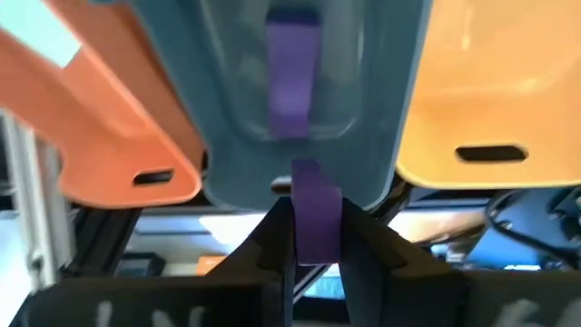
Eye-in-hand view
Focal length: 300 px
<question>Please tell me the depth of the spot at pixel (504, 210) as seen from the camera.
a. 122 mm
b. 236 mm</question>
<answer>b</answer>
<question>Please tell me the depth of the spot at pixel (528, 35) as seen from the camera.
a. 82 mm
b. 48 mm
c. 139 mm</question>
<answer>c</answer>
<question>Please tell me the depth of the spot at pixel (260, 43) as seen from the camera.
a. 96 mm
b. 249 mm
c. 154 mm</question>
<answer>c</answer>
<question>Please tell me the depth of the spot at pixel (384, 264) as seen from the camera.
a. 62 mm
b. 105 mm
c. 37 mm
d. 177 mm</question>
<answer>a</answer>
<question>Please tell me the depth of the spot at pixel (571, 221) as seen from the camera.
a. 747 mm
b. 499 mm
c. 334 mm
d. 223 mm</question>
<answer>d</answer>
<question>Please tell me the depth of the spot at pixel (424, 228) as seen from the camera.
a. 141 mm
b. 296 mm
c. 620 mm</question>
<answer>b</answer>
<question>I need to know if the spot at pixel (445, 83) is closer than 400 mm to the camera.
a. Yes
b. No</question>
<answer>a</answer>
